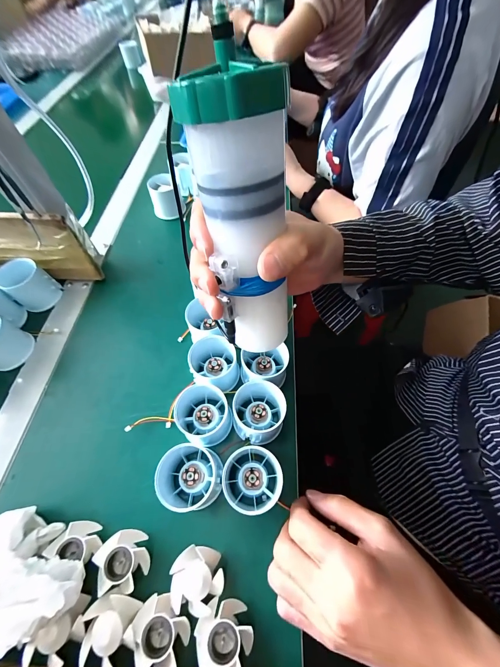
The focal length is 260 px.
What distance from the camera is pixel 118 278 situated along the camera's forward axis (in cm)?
41.0

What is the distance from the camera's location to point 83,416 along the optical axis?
0.30 metres

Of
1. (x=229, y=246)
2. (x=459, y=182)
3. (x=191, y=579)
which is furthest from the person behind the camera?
(x=459, y=182)

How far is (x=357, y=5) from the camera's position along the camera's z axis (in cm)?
92.0

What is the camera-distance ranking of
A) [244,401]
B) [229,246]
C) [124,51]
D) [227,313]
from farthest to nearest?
[124,51]
[244,401]
[227,313]
[229,246]

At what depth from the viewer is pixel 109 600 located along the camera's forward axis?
208 millimetres

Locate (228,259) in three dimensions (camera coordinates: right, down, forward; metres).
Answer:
(-0.014, -0.048, 0.172)

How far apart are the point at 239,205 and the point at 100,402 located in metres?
0.28

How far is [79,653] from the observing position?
204mm

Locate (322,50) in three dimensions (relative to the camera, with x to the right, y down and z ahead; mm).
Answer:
(282, -1099, 1022)

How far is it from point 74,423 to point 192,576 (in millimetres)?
199

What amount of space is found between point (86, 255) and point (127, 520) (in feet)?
1.05

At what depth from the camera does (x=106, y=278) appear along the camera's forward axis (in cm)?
40.5

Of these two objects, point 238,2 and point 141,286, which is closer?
point 141,286

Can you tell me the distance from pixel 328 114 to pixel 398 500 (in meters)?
0.72

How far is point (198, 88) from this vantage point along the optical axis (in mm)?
113

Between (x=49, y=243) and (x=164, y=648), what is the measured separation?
42.8cm

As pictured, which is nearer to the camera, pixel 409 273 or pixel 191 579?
pixel 191 579

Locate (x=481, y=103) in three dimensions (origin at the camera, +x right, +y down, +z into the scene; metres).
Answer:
(0.305, -0.303, 0.348)

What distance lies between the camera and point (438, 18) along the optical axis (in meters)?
0.30

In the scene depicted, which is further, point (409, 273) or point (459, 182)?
point (459, 182)

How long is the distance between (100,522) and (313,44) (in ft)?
5.00

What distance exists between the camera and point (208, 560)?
22.5 cm
